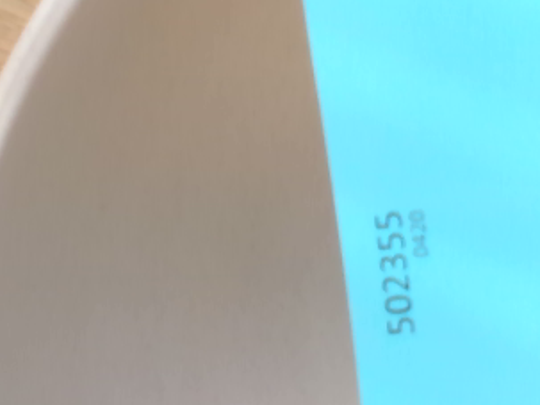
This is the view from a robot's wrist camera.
In the actual world, point [268, 286] is how far from point [136, 359]? A rough figure will do.
roughly 3 cm
Compute the norm of the vector from point [180, 181] to point [205, 398]. A rough figure will do.
roughly 4 cm
Distance from point [200, 279] to point [188, 386]? A rough figure will do.
roughly 2 cm
camera to point [180, 181] distance pls
A rough figure will do.
roughly 19 cm
Checking: how far is point [205, 398] from my camera right now? A rough figure will do.
roughly 20 cm
I'd like the distance from the camera to point [136, 359]. A rough figure will do.
roughly 19 cm
What is the distance between the camera and point [200, 279]? A rough figure will do.
roughly 20 cm
